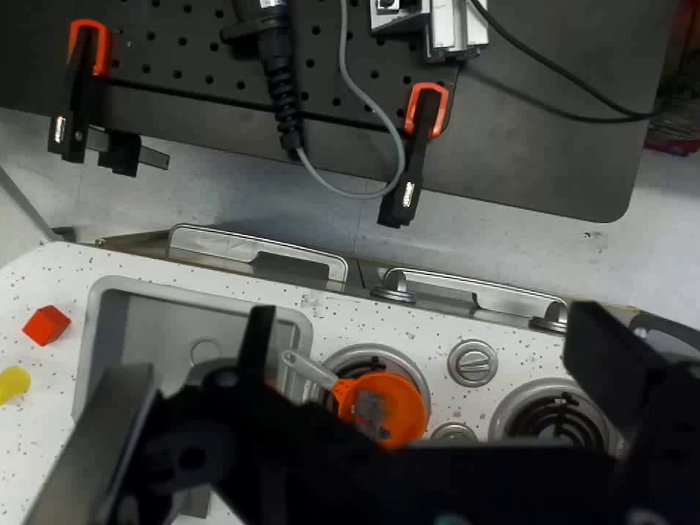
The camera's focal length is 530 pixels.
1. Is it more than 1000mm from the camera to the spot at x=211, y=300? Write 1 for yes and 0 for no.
0
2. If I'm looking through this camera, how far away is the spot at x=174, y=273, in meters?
Maybe 0.576m.
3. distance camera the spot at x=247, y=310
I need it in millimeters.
That's 583mm.
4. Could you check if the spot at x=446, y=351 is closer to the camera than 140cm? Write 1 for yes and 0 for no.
1
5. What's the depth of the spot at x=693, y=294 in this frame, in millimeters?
The depth is 1154mm.
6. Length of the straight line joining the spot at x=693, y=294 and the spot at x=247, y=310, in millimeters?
approx 1012mm
